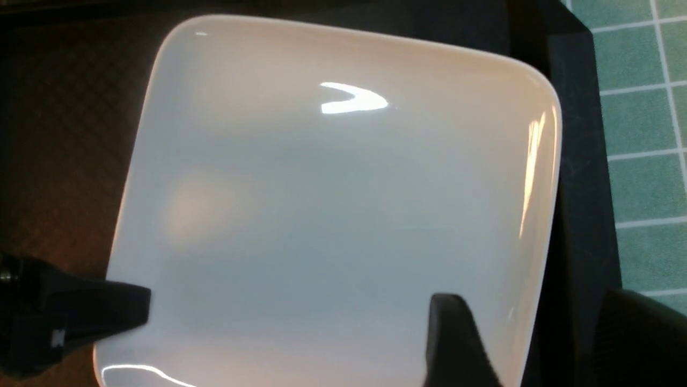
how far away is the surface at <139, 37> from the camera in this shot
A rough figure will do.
~33 cm
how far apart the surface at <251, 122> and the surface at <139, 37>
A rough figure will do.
~11 cm
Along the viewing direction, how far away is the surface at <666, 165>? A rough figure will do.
~29 cm
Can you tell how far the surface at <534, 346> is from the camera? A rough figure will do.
~29 cm
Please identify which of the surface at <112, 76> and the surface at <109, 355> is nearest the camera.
The surface at <109, 355>
